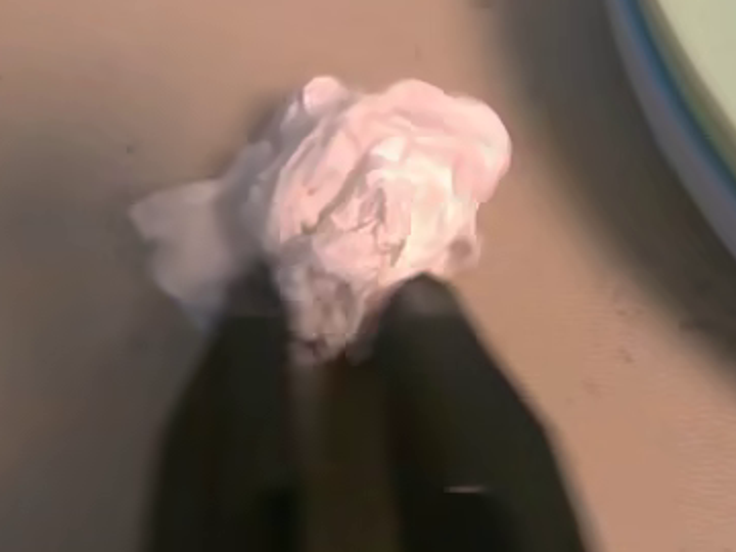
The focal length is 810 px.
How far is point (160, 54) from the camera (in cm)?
15.1
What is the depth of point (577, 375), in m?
0.12
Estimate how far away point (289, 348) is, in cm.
9.8
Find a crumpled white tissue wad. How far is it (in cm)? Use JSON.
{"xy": [373, 207], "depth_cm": 10.1}
